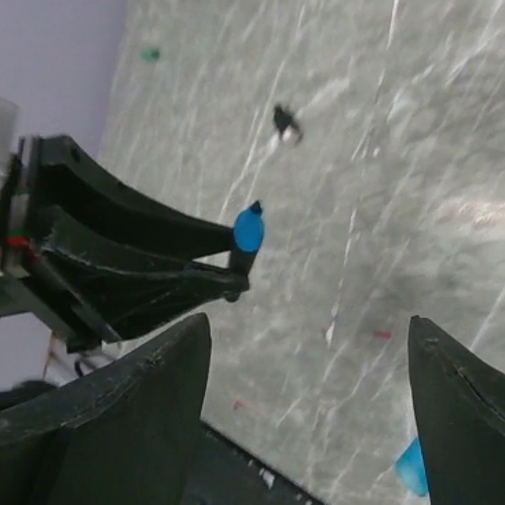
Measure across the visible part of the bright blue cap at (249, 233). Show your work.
Actual size ≈ 2.5 cm
Opposite edges: (249, 207), (249, 252)
Apparent size = 252 - 207 = 45 px
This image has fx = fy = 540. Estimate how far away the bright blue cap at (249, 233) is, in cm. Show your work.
Distance = focal length × actual size / apparent size = 540 × 2.5 / 45 = 30.0 cm
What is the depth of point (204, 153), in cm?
55.8
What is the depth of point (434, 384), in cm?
11.2
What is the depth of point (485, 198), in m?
0.326
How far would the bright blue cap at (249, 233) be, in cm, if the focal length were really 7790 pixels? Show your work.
Distance = focal length × actual size / apparent size = 7790 × 2.5 / 45 = 432.8 cm
